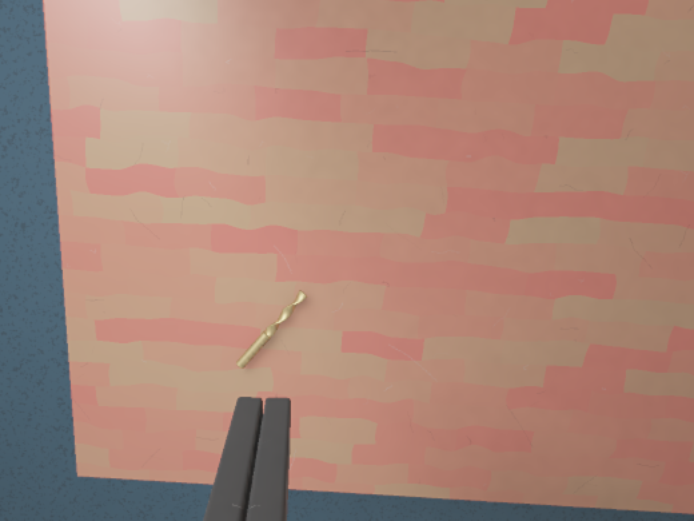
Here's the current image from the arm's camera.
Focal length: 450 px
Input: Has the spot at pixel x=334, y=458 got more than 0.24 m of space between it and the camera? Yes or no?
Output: yes
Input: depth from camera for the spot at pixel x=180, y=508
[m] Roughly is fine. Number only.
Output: 1.11
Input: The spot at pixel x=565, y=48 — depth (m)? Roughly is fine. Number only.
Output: 0.33
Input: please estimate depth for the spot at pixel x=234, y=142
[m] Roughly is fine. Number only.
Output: 0.33
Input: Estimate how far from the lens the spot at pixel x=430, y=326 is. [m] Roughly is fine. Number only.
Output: 0.37
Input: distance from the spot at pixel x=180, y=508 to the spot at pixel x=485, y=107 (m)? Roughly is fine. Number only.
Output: 1.20
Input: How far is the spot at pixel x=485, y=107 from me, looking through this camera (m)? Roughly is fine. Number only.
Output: 0.34
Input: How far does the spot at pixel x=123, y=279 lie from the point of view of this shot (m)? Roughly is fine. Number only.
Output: 0.34
